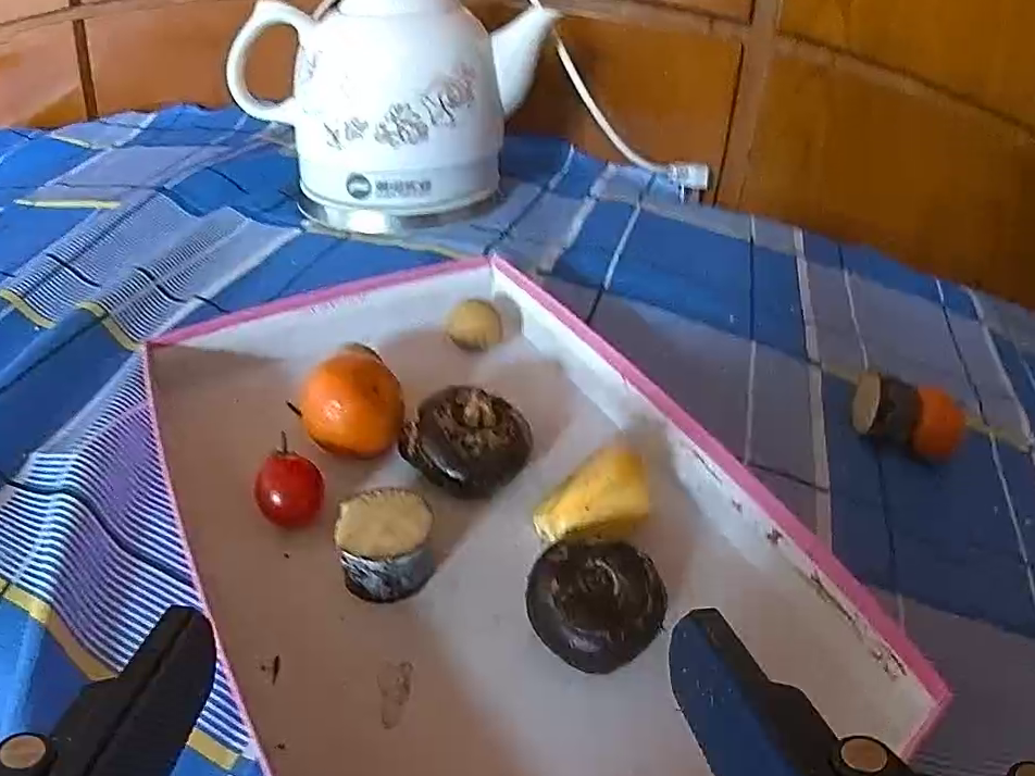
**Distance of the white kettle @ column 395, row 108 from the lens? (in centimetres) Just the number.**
38.1

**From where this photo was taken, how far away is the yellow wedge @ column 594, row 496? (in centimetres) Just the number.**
22.1

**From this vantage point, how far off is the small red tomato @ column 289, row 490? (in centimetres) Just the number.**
22.9

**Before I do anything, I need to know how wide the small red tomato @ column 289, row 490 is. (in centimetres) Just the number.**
2.6

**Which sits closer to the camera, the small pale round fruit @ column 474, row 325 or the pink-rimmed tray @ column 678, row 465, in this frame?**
pink-rimmed tray

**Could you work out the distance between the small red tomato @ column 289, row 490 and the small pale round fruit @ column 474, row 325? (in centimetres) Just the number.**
12.8

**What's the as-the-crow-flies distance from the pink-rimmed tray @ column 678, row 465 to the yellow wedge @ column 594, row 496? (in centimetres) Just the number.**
5.8

